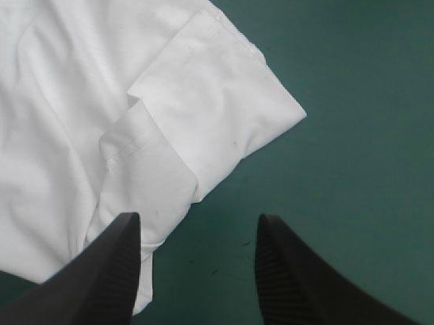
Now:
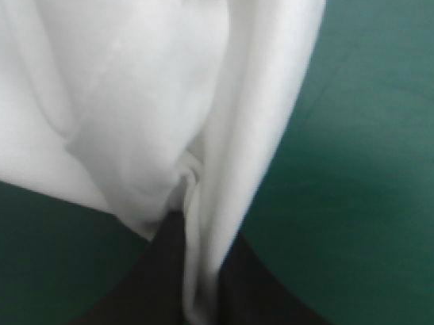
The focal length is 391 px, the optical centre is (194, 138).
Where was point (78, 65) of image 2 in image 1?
[61, 226]
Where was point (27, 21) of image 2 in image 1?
[43, 210]
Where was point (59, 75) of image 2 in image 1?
[52, 230]
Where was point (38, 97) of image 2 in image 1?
[42, 239]
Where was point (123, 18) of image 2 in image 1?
[79, 210]
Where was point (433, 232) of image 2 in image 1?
[192, 292]
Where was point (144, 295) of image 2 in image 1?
on the gripper
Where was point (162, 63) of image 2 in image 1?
[92, 226]
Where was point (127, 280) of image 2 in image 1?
on the gripper
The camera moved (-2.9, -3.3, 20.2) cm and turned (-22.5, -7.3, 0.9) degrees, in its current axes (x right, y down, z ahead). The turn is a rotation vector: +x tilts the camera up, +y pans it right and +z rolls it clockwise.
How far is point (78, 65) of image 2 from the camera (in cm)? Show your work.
In image 1: (61, 226)
Lens distortion: small
Corrected for the turn = (61, 226) rotated by (22.5, 7.3, -0.9) degrees = (116, 71)
Shift in x = 116 − 78 = 38 px
Pixels from centre = 116 − 194 = -78 px
Depth = (focal length × move right − pixels from centre × move ahead) ÷ shift = (391 × (-2.9) − (-78) × 20.2) ÷ 38 = (-1133.9 − (-1575.6)) ÷ 38 = 441.7 ÷ 38 = 11.6 cm
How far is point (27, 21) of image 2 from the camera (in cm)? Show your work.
In image 1: (43, 210)
Lens distortion: small
Corrected for the turn = (43, 210) rotated by (22.5, 7.3, -0.9) degrees = (98, 56)
Shift in x = 98 − 27 = 71 px
Pixels from centre = 98 − 194 = -96 px
Depth = (focal length × move right − pixels from centre × move ahead) ÷ shift = (391 × (-2.9) − (-96) × 20.2) ÷ 71 = (-1133.9 − (-1939.2)) ÷ 71 = 805.3 ÷ 71 = 11.3 cm
